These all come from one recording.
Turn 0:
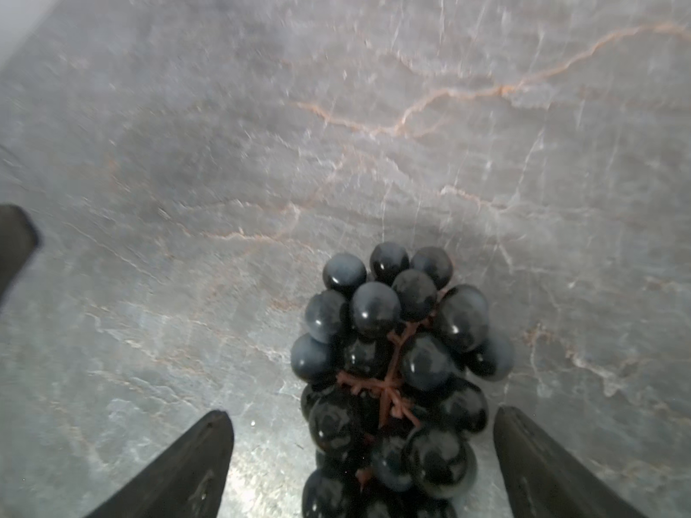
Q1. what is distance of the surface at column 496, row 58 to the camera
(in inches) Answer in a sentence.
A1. It's roughly 6.7 inches from the lens.

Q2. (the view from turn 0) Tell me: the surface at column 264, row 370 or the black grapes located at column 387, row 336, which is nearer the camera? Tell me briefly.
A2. The black grapes located at column 387, row 336, it seems.

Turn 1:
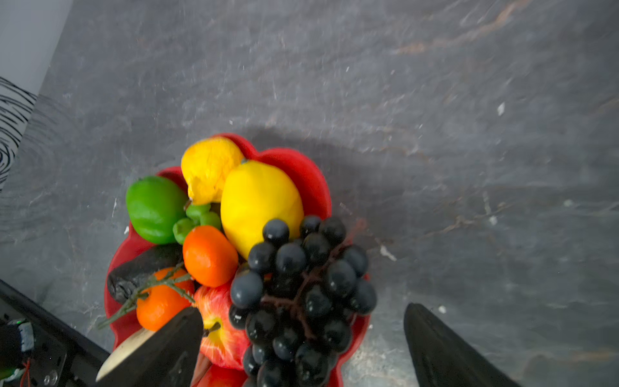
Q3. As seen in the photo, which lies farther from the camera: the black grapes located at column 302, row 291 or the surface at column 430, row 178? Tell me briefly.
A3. The surface at column 430, row 178, I'd say.

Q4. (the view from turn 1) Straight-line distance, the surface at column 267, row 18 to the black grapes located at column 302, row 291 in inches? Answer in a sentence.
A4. My estimate is 12.5 inches.

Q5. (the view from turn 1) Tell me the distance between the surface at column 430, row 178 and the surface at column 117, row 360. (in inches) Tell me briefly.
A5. 11.4 inches or so.

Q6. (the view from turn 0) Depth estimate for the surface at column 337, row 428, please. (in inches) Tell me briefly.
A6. 3.8 inches from the camera.

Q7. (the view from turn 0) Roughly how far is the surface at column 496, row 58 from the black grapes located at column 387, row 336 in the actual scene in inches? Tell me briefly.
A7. Best guess: 6.8 inches.

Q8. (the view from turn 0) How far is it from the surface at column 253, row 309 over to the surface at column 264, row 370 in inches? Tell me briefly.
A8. Estimated: 1.3 inches.

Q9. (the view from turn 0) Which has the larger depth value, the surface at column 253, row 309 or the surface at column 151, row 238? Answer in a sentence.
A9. The farther one is the surface at column 151, row 238.

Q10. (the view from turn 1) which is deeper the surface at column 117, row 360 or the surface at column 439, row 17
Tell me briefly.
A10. The surface at column 439, row 17, I'd say.

